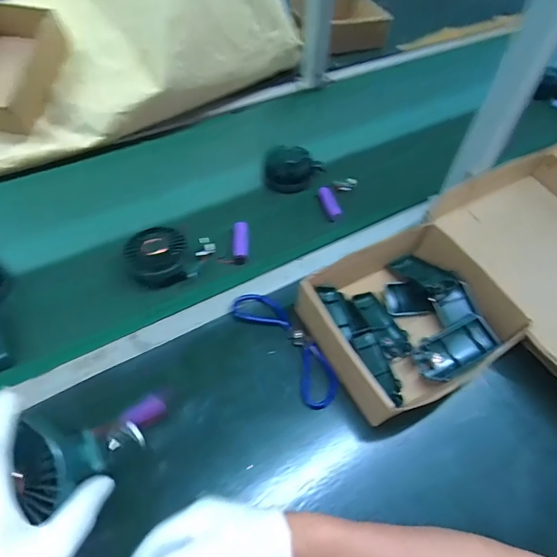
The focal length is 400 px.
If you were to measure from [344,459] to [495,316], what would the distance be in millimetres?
253

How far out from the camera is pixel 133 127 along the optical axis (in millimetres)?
718

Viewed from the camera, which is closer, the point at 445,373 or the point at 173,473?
the point at 173,473

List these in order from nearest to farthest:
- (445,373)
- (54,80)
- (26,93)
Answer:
(445,373) < (26,93) < (54,80)

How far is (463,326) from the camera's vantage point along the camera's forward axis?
47.3 centimetres

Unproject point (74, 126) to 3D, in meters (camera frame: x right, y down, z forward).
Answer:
(-0.358, -0.266, 0.699)

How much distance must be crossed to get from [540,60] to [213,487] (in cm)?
60.4

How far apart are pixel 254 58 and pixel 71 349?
24.67 inches

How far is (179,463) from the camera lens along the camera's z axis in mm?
417

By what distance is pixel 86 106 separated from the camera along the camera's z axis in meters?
0.700

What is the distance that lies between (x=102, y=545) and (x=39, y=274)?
382 millimetres

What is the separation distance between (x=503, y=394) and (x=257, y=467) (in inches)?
11.54

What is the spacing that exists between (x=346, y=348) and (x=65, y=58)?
2.326 ft

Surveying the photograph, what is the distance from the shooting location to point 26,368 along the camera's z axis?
56.4 centimetres

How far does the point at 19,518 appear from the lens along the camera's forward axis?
26.8 centimetres

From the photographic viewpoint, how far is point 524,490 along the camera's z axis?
0.425 m

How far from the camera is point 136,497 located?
1.297 feet

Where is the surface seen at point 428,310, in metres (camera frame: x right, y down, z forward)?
(0.190, 0.041, 0.503)

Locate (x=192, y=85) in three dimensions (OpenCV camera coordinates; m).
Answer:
(-0.156, -0.352, 0.725)

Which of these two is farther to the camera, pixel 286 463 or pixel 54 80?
pixel 54 80

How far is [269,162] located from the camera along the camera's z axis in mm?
679

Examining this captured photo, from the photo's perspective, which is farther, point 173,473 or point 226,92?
point 226,92

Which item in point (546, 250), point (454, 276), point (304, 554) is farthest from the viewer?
point (546, 250)
